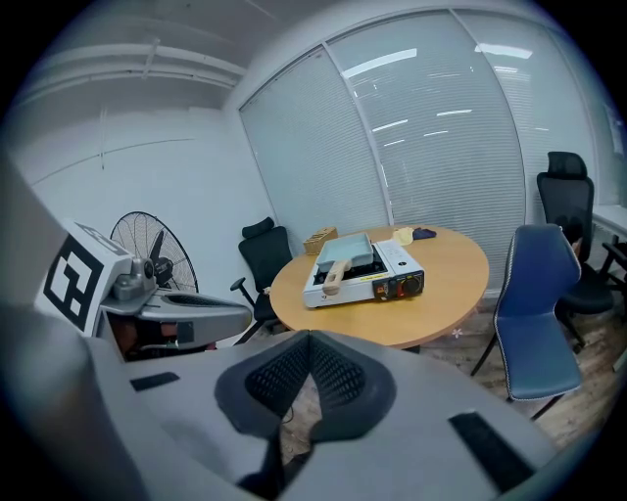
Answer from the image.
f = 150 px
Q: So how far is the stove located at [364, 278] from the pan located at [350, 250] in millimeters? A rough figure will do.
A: approx. 144 mm
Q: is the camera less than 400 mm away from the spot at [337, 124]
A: no
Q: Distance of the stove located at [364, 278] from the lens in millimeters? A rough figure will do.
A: approx. 357 mm
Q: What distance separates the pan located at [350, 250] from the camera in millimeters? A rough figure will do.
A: approx. 481 mm
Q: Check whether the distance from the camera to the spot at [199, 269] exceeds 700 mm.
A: yes
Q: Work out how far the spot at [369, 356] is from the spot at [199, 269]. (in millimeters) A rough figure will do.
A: approx. 1361 mm
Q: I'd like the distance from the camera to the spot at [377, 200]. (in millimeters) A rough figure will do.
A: approx. 974 mm
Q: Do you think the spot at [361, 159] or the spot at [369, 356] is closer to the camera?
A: the spot at [369, 356]
